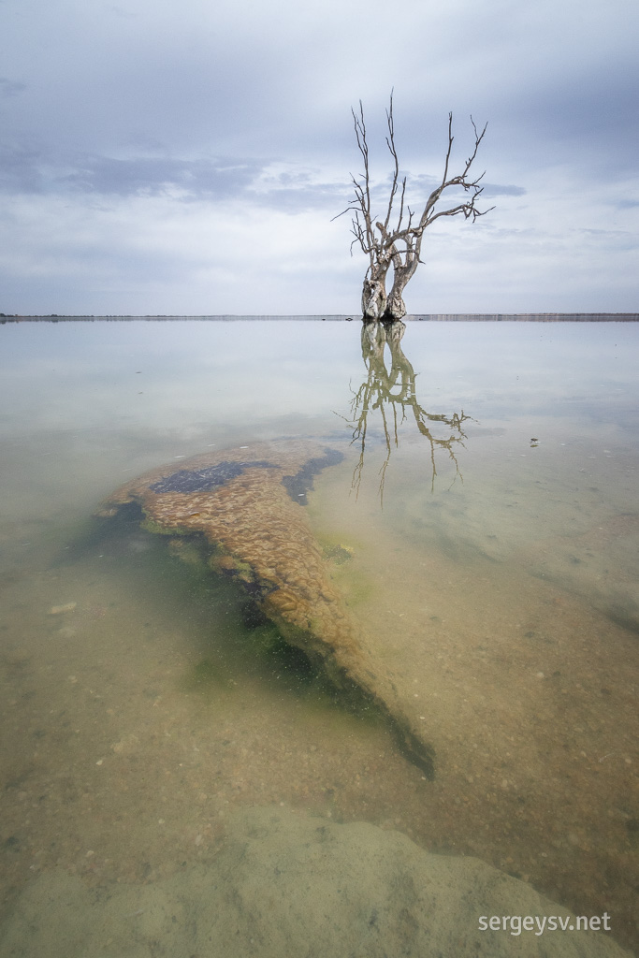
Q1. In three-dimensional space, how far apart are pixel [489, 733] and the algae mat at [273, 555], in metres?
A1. A string stretched from pixel [489, 733] to the algae mat at [273, 555] would measure 0.89 meters.

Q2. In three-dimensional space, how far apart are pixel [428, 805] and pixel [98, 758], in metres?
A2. A string stretched from pixel [428, 805] to pixel [98, 758] would measure 0.75 meters.

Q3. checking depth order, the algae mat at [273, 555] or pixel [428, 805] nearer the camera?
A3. Of pixel [428, 805] and the algae mat at [273, 555], the one nearer the lens is pixel [428, 805].

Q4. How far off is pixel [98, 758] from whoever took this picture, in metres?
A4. The depth of pixel [98, 758] is 1.23 meters.

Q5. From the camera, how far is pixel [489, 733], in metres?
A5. From the lens, pixel [489, 733] is about 1.28 meters away.

